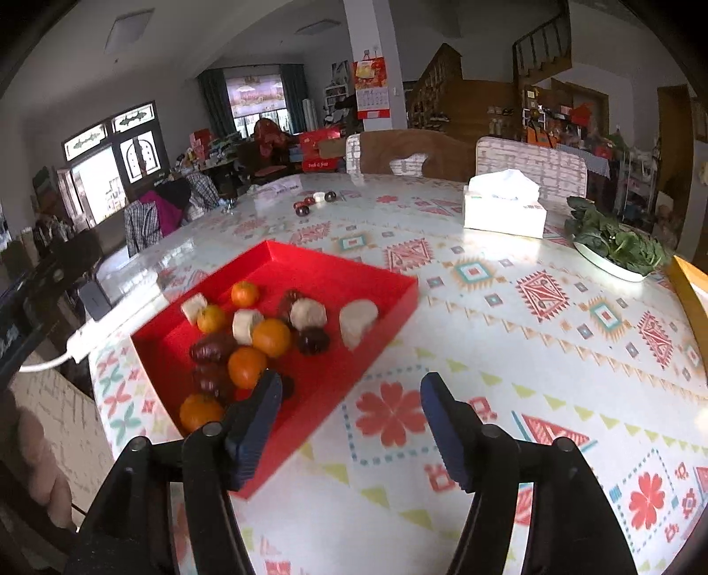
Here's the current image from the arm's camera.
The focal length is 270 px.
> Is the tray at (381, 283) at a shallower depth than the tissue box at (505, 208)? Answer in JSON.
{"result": true}
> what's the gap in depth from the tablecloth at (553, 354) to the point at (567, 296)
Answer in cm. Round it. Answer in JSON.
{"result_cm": 5}
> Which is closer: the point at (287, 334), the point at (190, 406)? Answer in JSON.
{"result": "point at (190, 406)"}
